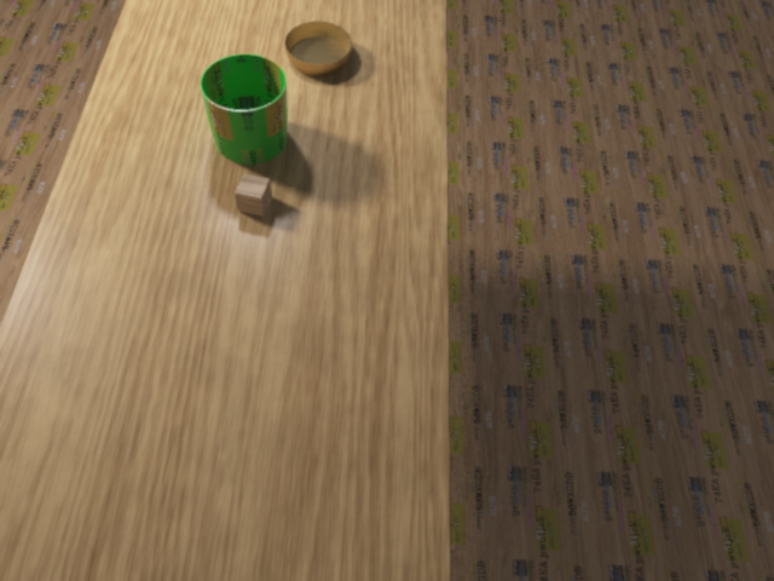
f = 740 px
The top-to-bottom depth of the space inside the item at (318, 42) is 3 centimetres.
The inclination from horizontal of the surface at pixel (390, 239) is 0°.
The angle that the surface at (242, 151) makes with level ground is 85°.
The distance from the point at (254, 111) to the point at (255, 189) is 11 centimetres.
